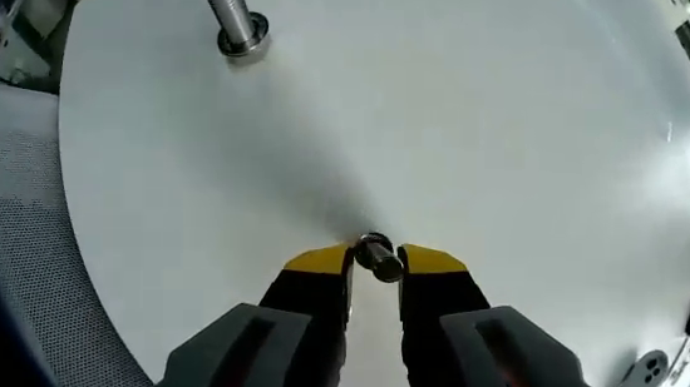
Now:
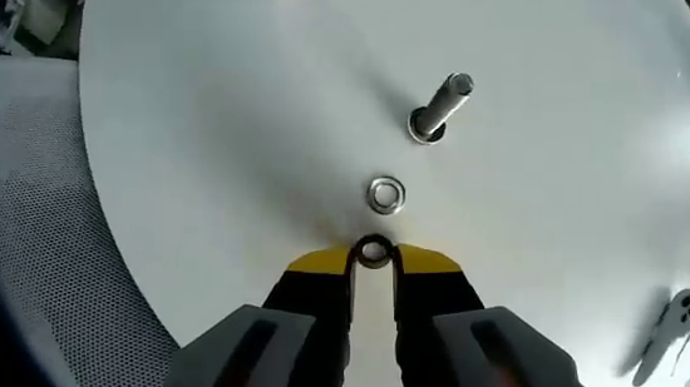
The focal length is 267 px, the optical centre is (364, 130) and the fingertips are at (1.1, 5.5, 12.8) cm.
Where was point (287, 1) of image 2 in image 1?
[249, 79]
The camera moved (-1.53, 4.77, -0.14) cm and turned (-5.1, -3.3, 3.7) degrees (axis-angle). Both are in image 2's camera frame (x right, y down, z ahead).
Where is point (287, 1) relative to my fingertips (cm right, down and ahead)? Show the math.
Same point in image 1: (249, 79)
Lens distortion: too large to triangulate
Depth by eye ≈ 15.4 cm
Right of the camera ≈ -5.0 cm
Down from the camera ≈ -8.4 cm
Offset = (right, down, depth) - fingertips = (-5.0, -8.4, 15.4) - (1.1, 5.5, 12.8) = (-6.1, -13.9, 2.6) cm
Would the fingertips close on that exact spot? no
